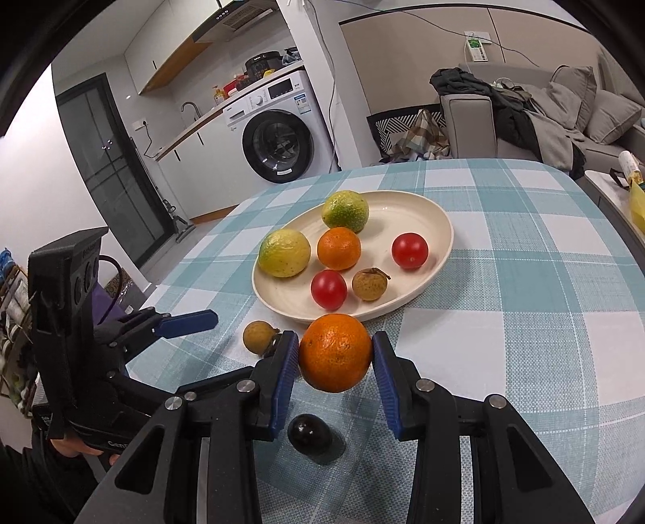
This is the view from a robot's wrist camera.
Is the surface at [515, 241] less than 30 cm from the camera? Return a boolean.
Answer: True
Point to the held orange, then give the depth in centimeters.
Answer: [334, 353], 11 cm
